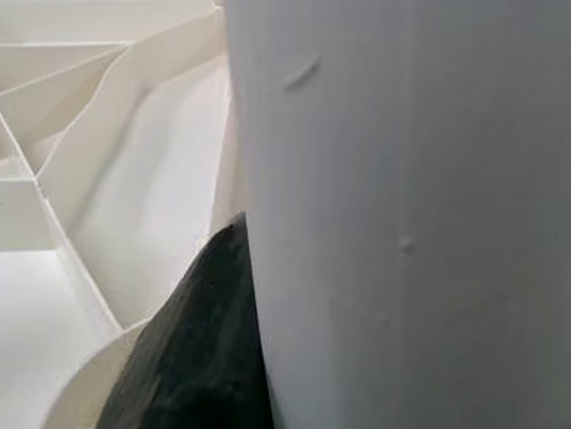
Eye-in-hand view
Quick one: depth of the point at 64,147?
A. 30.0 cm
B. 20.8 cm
A.
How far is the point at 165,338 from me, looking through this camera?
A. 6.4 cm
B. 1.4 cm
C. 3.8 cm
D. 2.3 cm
A.
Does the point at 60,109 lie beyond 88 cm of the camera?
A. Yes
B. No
B.
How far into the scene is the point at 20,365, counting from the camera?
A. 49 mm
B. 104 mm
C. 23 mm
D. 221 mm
D.
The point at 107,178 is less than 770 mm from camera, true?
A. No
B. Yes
B.
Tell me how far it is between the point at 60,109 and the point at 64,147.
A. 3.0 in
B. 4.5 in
A.
